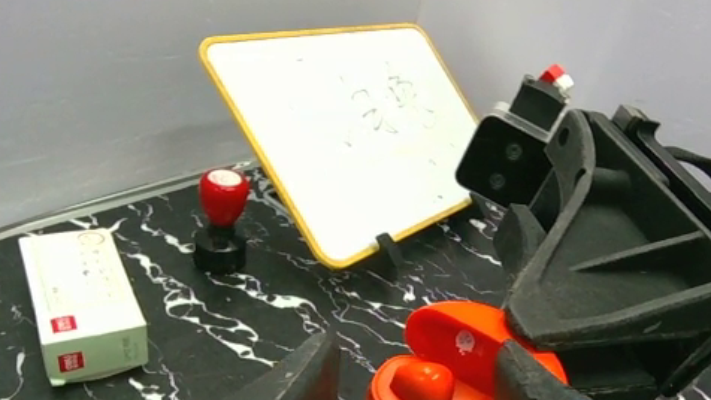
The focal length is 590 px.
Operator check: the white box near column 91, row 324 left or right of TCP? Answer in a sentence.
In this image, the white box sits on the gripper's left.
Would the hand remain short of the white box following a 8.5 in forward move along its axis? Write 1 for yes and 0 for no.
0
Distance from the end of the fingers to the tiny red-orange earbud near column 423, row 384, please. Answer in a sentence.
The distance separating the tiny red-orange earbud near column 423, row 384 from the fingertips is 0.3 in.
